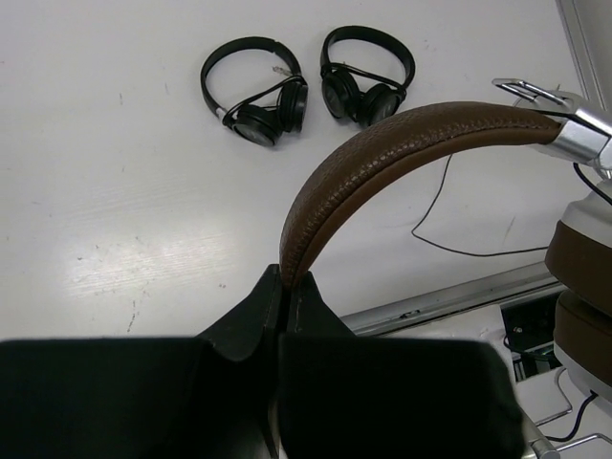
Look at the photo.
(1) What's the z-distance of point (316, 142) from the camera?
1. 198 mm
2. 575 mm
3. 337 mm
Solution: 2. 575 mm
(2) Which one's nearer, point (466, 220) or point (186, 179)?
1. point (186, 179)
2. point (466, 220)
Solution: 1. point (186, 179)
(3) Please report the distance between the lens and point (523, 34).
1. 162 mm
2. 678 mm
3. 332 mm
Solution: 2. 678 mm
